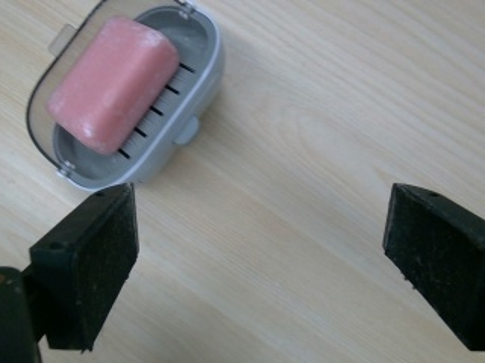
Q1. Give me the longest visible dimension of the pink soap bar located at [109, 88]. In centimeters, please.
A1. 7.5 centimeters

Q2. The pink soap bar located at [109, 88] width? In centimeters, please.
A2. 4.7 centimeters

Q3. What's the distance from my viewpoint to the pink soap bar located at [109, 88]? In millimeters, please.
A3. 184 millimeters

